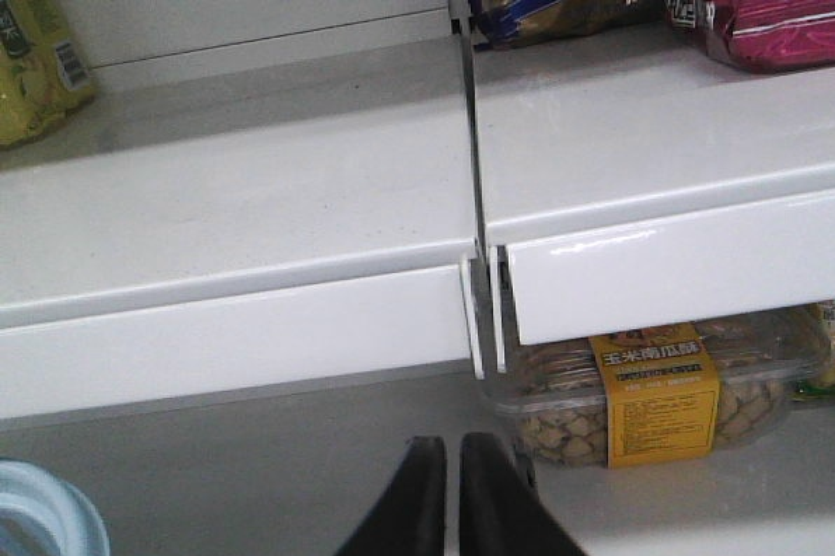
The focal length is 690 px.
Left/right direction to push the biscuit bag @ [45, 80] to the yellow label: right.
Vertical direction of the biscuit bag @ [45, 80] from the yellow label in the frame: up
